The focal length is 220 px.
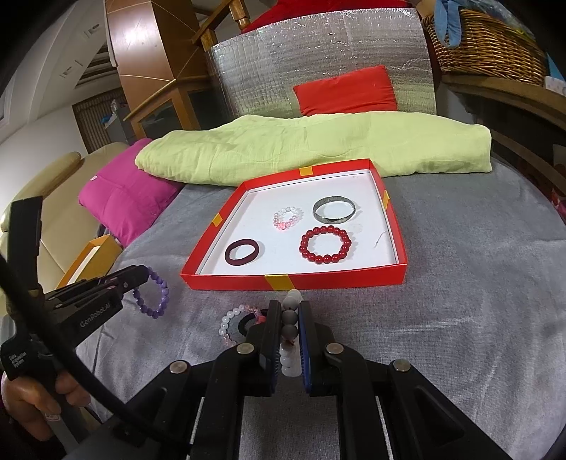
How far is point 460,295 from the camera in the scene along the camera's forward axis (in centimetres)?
16.0

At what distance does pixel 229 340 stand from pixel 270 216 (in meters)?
0.209

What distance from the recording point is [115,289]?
120 millimetres

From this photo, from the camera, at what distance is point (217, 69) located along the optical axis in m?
0.755

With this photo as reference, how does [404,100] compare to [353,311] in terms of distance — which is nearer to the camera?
[353,311]

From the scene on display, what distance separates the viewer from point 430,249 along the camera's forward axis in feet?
0.700

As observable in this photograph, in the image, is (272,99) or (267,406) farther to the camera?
(272,99)

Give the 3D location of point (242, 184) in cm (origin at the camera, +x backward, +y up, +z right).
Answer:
(-44.0, 13.7, -9.3)

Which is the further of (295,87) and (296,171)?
(295,87)

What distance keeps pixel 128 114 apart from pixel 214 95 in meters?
0.500

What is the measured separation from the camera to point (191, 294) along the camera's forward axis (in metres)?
0.267

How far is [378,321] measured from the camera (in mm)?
174

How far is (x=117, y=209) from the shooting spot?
1.516ft

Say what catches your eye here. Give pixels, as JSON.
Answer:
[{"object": "white bead bracelet", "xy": [289, 318]}]

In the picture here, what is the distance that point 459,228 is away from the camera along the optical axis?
0.731 feet

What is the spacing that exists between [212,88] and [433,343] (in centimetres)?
124.4

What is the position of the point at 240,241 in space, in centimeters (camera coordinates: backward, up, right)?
(-30.7, 1.1, -6.7)

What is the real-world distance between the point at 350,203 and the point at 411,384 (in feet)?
0.948
